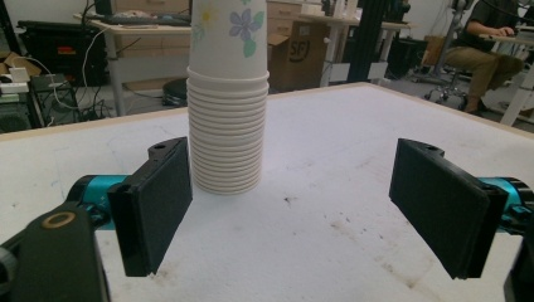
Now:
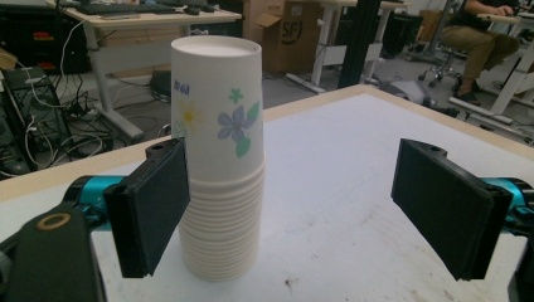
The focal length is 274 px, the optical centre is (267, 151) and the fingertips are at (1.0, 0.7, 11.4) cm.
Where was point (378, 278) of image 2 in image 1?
[371, 202]
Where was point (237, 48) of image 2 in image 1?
out of view
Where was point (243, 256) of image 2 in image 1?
[248, 170]
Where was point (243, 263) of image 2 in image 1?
[247, 179]
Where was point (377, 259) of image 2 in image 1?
[370, 190]
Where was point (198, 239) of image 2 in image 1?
[206, 144]
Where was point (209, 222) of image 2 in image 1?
[218, 123]
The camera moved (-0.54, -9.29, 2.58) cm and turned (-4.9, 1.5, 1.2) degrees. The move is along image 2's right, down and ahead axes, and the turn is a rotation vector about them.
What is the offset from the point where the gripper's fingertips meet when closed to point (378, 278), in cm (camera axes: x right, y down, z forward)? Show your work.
Match in image 1: (371, 202)
Lens distortion: small
With the camera's turn undone = (371, 202) rotated by (4.9, -1.5, -1.2) degrees = (362, 176)
Disparity in y = 176 - 278 = -102 px
Pixels from centre = 176 - 151 = 25 px
Depth = (focal length * move down - pixels from centre * move ahead) / disparity = (274 * (-9.29) - 25 * 2.58) / (-102) = (-2545.46 - 64.5) / (-102) = -2609.96 / (-102) = 25.6 cm
Right of the camera ~ 10.5 cm
Down from the camera ~ 12.0 cm
From the fingertips = (right, down, depth) - fingertips = (10.5, 12.0, 25.6) - (1.0, 0.7, 11.4) = (9.5, 11.3, 14.2) cm
Is that point where the fingertips would close? no
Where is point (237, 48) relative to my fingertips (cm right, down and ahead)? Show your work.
Match in image 1: out of view, so can't triangulate
Depth ~ 16.0 cm
Right of the camera = (x - centre x) * depth / focal length = (237 - 267) * 16.0 / 274 = -1.8 cm
Down from the camera = (y - centre y) * depth / focal length = (48 - 151) * 16.0 / 274 = -6.0 cm
From the fingertips = (right, down, depth) - fingertips = (-1.8, -6.0, 16.0) - (1.0, 0.7, 11.4) = (-2.8, -6.7, 4.6) cm
Is that point where the fingertips would close? no
